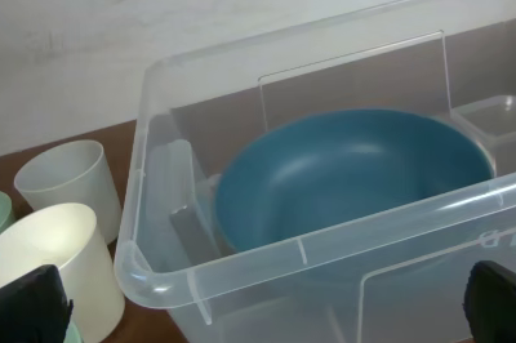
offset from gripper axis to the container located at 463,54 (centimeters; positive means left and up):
[-19.7, -4.0]
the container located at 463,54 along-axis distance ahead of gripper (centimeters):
35.2
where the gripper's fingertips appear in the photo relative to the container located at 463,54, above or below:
below
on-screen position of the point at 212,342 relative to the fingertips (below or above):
below
